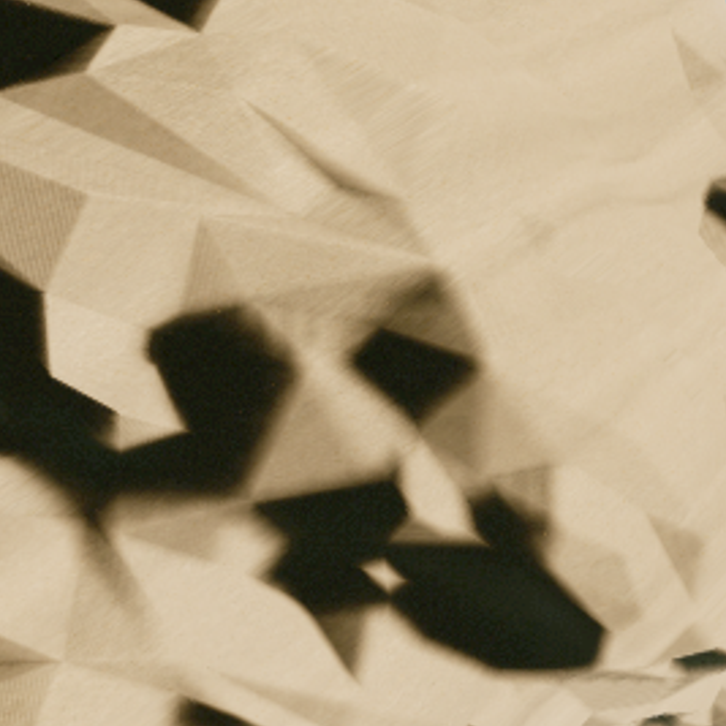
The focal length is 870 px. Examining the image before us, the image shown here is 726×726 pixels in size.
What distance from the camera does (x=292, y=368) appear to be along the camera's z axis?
579cm

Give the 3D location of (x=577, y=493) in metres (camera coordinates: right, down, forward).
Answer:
(1.60, 0.97, 6.23)

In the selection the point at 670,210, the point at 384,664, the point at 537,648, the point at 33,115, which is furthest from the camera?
the point at 670,210

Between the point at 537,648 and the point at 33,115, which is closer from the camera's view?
the point at 33,115

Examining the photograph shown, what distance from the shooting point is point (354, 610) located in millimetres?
6532

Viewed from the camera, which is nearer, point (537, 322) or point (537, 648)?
point (537, 322)

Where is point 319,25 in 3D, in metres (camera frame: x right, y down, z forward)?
(-0.21, -2.18, 6.12)

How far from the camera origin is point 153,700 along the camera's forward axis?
19.4 ft

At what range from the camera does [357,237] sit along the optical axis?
19.6ft

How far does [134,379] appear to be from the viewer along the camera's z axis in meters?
5.72

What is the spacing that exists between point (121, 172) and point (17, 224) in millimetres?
622

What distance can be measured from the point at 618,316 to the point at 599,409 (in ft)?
2.91

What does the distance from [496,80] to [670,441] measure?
10.3 feet

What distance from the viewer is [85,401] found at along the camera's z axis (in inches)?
222

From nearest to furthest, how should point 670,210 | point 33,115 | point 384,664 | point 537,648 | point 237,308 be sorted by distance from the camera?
1. point 33,115
2. point 237,308
3. point 384,664
4. point 537,648
5. point 670,210

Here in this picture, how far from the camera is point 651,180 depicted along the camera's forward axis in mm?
8524

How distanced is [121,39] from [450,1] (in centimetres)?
325

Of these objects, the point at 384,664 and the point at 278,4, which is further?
the point at 384,664

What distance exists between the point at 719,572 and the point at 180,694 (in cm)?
430

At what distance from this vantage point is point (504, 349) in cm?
579

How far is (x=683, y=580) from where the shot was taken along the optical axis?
6.82 metres

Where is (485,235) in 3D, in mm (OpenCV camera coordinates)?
(920, -916, 6361)

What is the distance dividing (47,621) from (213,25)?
12.4 feet
